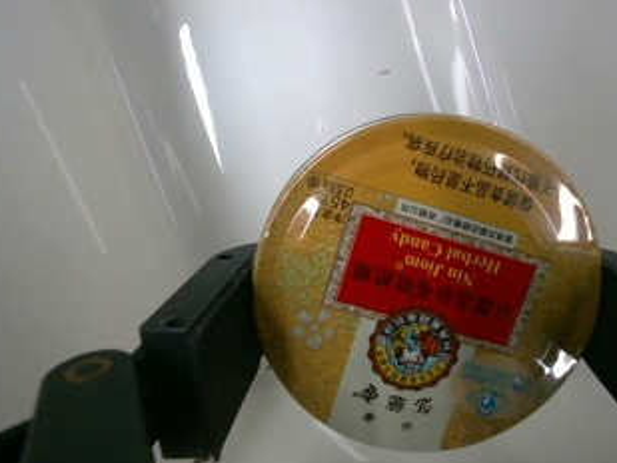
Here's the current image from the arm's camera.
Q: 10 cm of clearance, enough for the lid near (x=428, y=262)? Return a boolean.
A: True
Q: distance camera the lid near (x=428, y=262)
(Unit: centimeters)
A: 8.2 cm from the camera.
